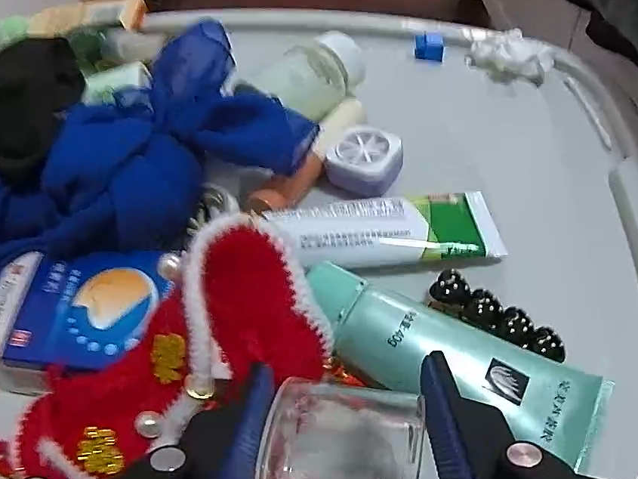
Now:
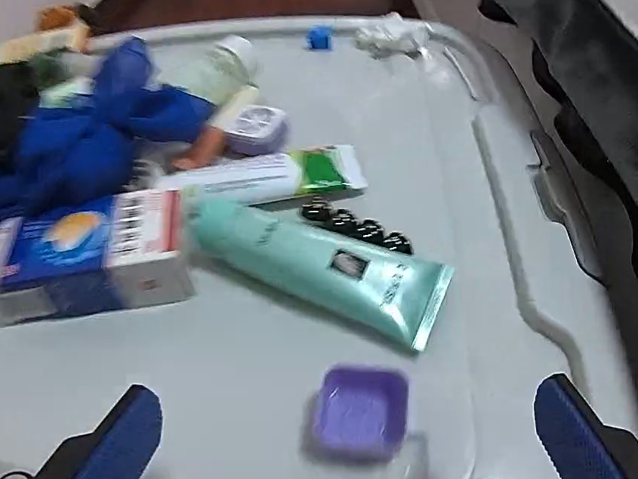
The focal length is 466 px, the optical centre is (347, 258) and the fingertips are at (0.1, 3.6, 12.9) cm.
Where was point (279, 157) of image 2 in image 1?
[396, 203]
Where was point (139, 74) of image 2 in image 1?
[214, 70]
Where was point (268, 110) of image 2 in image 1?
[381, 136]
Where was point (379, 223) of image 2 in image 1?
[527, 314]
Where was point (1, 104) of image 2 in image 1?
[25, 94]
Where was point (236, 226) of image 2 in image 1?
[357, 314]
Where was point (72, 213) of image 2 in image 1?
[116, 267]
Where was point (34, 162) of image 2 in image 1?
[66, 186]
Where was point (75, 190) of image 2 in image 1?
[121, 231]
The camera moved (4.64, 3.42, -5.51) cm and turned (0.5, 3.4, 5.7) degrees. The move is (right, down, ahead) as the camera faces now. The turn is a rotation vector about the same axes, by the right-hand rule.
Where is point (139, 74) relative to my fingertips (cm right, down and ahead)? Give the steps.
Match in image 1: (214, 70)
Lens distortion: too large to triangulate
Depth by eye ≈ 25.6 cm
Right of the camera ≈ -13.2 cm
Down from the camera ≈ -11.6 cm
From the fingertips = (right, down, depth) - fingertips = (-13.2, -11.6, 25.6) - (0.1, 3.6, 12.9) = (-13.3, -15.2, 12.7) cm
Between the fingers? no
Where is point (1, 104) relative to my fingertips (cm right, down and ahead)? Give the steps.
Match in image 1: (25, 94)
Lens distortion: too large to triangulate
Depth by eye ≈ 20.0 cm
Right of the camera ≈ -19.8 cm
Down from the camera ≈ -8.8 cm
From the fingertips = (right, down, depth) - fingertips = (-19.8, -8.8, 20.0) - (0.1, 3.6, 12.9) = (-19.9, -12.4, 7.1) cm
Between the fingers? no
